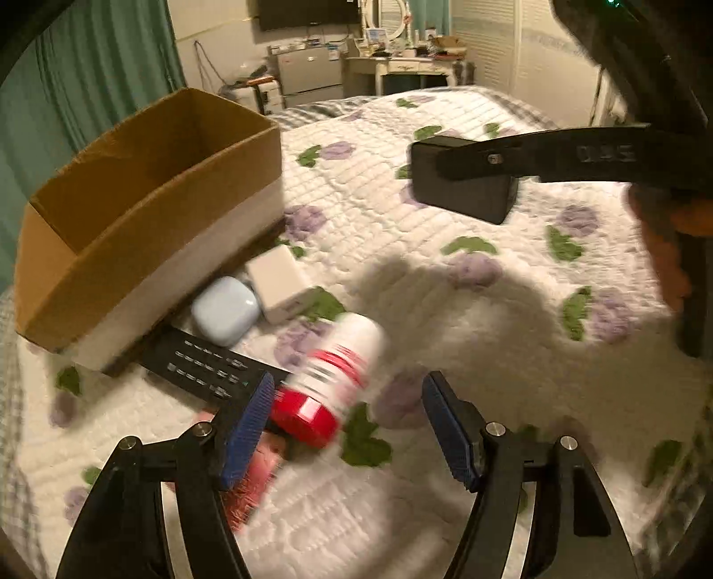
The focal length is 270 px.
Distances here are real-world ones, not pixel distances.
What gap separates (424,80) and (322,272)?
2.28 meters

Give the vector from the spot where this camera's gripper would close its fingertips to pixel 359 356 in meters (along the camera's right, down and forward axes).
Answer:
(0.007, -0.005, 0.023)

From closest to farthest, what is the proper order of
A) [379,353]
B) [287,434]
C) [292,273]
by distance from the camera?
[287,434] < [379,353] < [292,273]

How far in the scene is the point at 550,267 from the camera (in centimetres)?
18.7

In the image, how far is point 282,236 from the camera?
0.24m

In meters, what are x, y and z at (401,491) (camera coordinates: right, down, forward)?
(0.030, 0.100, 0.121)

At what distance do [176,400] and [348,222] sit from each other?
0.677ft

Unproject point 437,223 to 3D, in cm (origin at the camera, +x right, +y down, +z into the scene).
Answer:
(8.4, -7.6, 23.6)

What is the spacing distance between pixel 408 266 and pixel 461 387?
10.4 centimetres

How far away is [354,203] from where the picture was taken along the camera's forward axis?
252mm

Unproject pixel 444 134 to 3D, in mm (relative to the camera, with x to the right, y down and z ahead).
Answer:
(127, -223, 290)

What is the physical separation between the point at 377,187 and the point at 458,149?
0.465ft

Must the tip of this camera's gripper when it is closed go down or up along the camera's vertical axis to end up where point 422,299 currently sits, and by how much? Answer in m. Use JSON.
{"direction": "up", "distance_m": 0.039}

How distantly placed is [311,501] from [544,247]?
10.54 inches

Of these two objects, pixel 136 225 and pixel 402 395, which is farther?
pixel 402 395

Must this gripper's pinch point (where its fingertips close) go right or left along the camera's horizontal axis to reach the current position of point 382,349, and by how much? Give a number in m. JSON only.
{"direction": "right", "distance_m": 0.023}

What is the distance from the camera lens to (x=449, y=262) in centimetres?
20.9

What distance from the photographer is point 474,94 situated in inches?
13.23

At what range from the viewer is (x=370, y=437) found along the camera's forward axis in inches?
5.64

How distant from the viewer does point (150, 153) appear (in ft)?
0.70

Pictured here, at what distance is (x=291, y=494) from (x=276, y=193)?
0.647ft

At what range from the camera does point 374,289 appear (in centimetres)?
20.5

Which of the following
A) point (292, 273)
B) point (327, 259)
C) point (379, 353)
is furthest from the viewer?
point (327, 259)

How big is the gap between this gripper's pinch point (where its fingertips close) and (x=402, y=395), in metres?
0.05

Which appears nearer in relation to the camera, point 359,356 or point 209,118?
point 359,356

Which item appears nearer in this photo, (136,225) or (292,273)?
(136,225)

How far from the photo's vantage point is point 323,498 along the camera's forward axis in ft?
0.39
